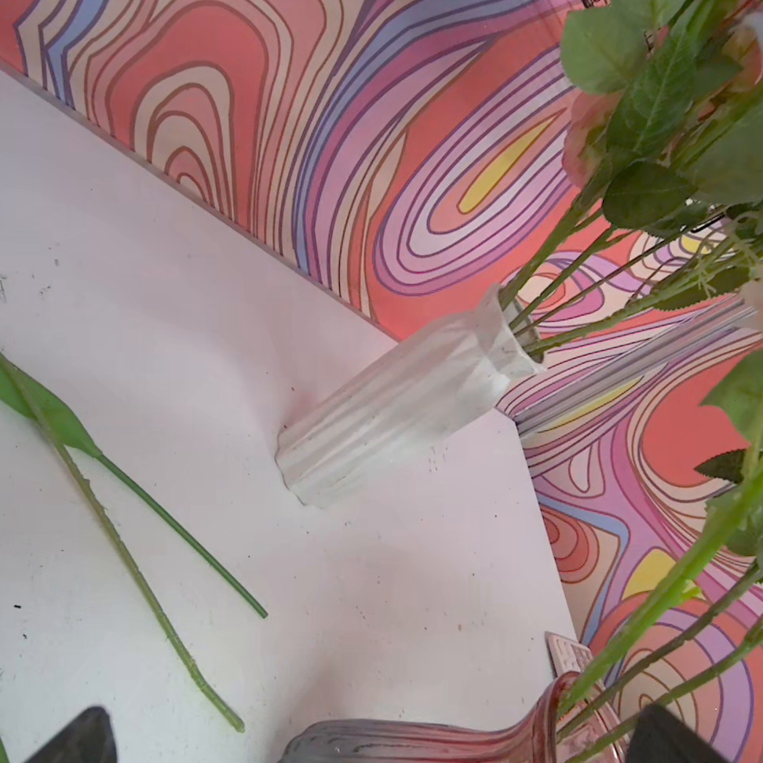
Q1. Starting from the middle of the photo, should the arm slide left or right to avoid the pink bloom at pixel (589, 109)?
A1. left

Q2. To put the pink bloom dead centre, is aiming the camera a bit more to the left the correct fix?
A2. no

